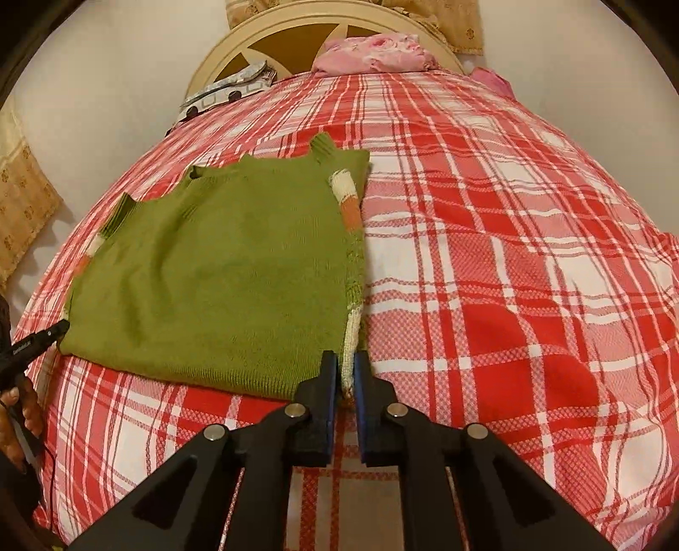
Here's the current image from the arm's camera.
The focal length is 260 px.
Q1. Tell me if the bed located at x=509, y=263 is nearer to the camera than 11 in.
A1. Yes.

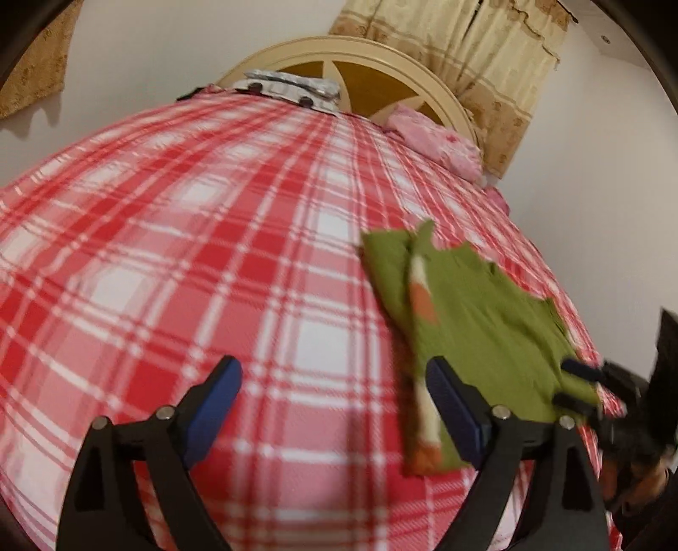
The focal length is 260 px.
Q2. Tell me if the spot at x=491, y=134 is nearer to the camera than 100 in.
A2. Yes.

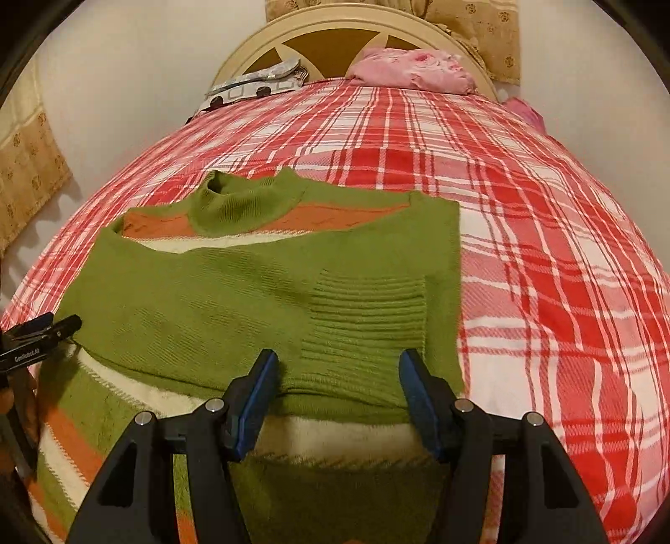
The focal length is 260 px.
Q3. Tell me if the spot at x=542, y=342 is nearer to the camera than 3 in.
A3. No.

